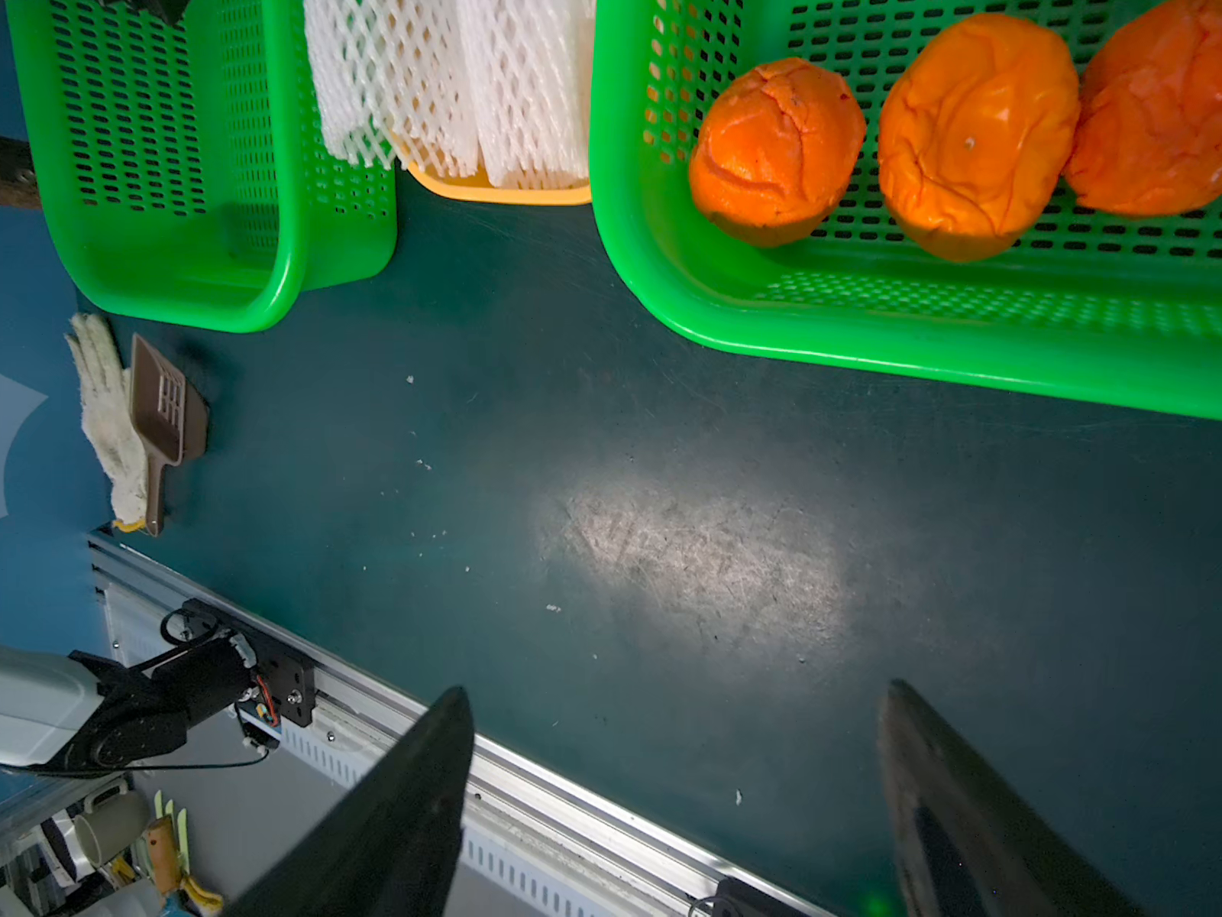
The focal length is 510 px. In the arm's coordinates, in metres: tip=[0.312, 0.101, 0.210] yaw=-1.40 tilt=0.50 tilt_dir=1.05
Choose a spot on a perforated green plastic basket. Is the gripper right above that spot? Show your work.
Perforated green plastic basket: at (1123, 297)
Going straight down, the gripper lands at: (810, 476)
Offset right in the picture: about 0.120 m
Offset up in the picture: about 0.084 m
Picture right, in the arm's axes = (cos(yaw), sin(yaw)) = (cos(-1.40), sin(-1.40)) = (0.170, -0.985)
Picture up, in the arm's axes = (-sin(yaw), cos(yaw)) = (0.985, 0.170)
Move = offset right * picture right + offset up * picture up = 0.120 * (0.170, -0.985) + 0.084 * (0.985, 0.170) = (0.103, -0.104) m
Goal = tip + move = (0.312, 0.101) + (0.103, -0.104) = (0.415, -0.003) m
Length of the move = sqrt(0.103^2 + (-0.104)^2) = 0.146 m
Lined up (within 0.02 m)? 0.146 >= 0.02, so no
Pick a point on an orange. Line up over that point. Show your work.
Orange: at (782, 131)
Going straight down, the gripper lands at: (810, 476)
Offset right in the picture: about -0.008 m
Offset up in the picture: about 0.139 m
Picture right, in the arm's axes = (cos(yaw), sin(yaw)) = (cos(-1.40), sin(-1.40)) = (0.170, -0.985)
Picture up, in the arm's axes = (-sin(yaw), cos(yaw)) = (0.985, 0.170)
Move = offset right * picture right + offset up * picture up = -0.008 * (0.170, -0.985) + 0.139 * (0.985, 0.170) = (0.136, 0.032) m
Goal = tip + move = (0.312, 0.101) + (0.136, 0.032) = (0.448, 0.133) m
Length of the move = sqrt(0.136^2 + 0.032^2) = 0.140 m
Lined up to begin with (within 0.02 m)? 0.140 >= 0.02, so no
